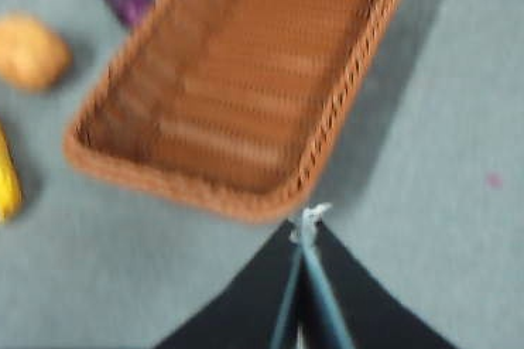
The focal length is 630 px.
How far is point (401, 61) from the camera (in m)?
0.507
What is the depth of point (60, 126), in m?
0.540
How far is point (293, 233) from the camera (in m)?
0.119
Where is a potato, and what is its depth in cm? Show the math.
Location: (21, 48)
Opposite edges: (0, 76), (47, 28)
Size in pixels = √((47 - 0)² + (76 - 28)²) = 67 px
Actual size ≈ 5.7 cm
Distance = focal length × actual size / size in pixels = 630 × 5.7 / 67 = 53.6 cm
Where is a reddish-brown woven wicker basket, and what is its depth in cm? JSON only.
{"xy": [216, 112], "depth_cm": 50.6}
